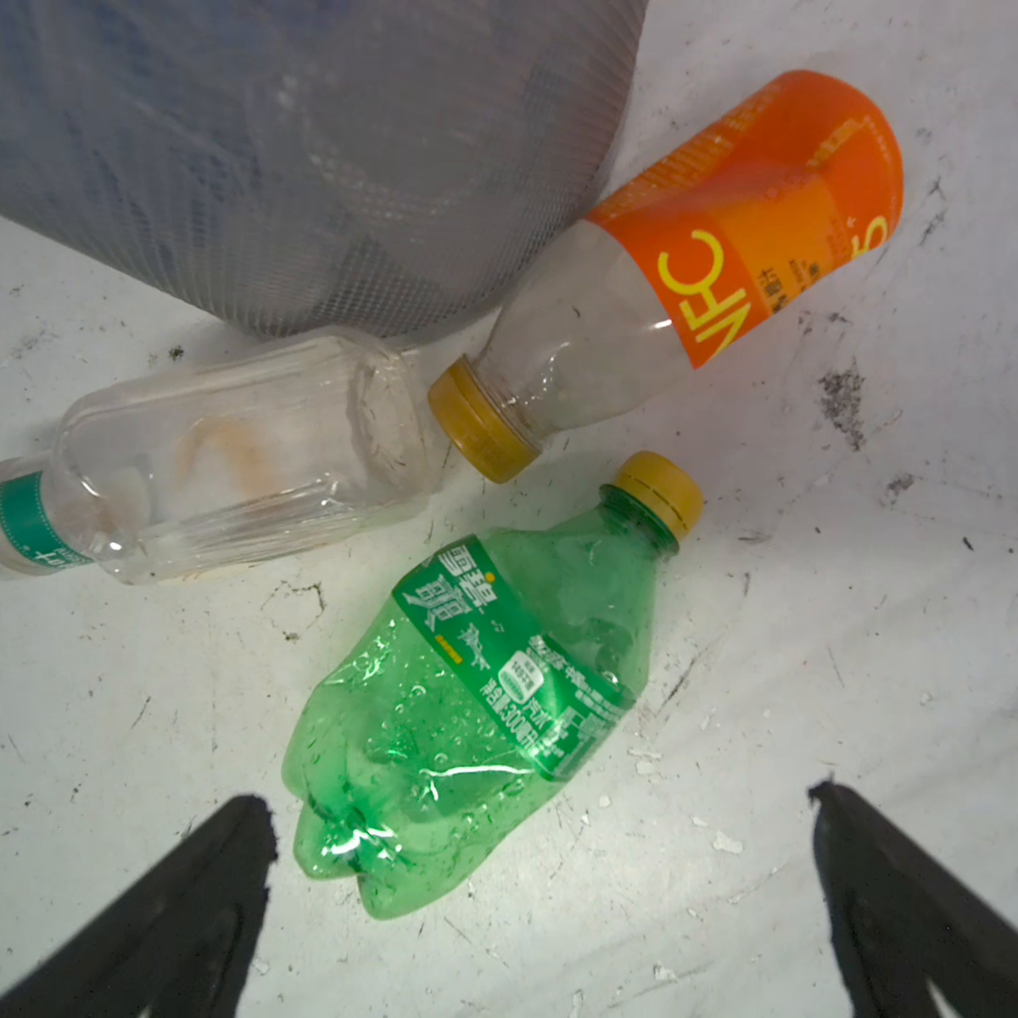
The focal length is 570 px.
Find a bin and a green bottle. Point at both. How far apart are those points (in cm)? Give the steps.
Bin: at (223, 159), depth ≈ 10.9 cm
Green bottle: at (471, 696), depth ≈ 16.8 cm
Difference across the image ≈ 12.2 cm
Depth difference = 16.8 − 10.9 = 5.9 cm
Straight-line distance = √(difference across the image² + depth difference²) = √(12.2² + 5.9²) = 13.6 cm
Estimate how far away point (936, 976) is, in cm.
6.6
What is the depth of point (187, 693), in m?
0.222
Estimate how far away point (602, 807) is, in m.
0.204
